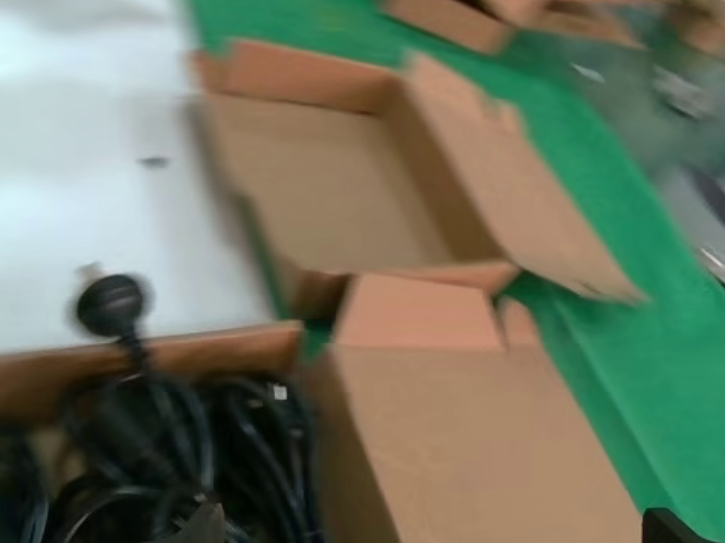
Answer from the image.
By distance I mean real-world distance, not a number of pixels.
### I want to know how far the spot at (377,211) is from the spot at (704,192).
2.16 m

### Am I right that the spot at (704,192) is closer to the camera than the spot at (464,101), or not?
no

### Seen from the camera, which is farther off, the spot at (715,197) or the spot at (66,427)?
the spot at (715,197)

